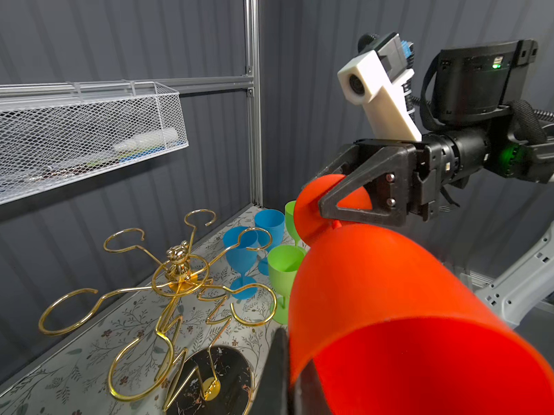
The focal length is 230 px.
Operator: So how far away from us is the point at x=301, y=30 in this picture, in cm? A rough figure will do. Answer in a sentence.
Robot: The point at x=301, y=30 has a depth from the camera of 69 cm.
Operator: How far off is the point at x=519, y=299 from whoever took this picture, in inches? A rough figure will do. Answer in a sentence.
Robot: The point at x=519, y=299 sits 15 in from the camera.
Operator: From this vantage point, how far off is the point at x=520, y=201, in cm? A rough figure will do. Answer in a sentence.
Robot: Measured from the camera, the point at x=520, y=201 is 57 cm away.
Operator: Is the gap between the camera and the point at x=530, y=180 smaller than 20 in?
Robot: yes
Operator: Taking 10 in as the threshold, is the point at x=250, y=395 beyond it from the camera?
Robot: yes
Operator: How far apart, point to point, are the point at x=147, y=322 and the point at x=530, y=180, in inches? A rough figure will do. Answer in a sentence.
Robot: The distance separating the point at x=147, y=322 and the point at x=530, y=180 is roughly 28 in.
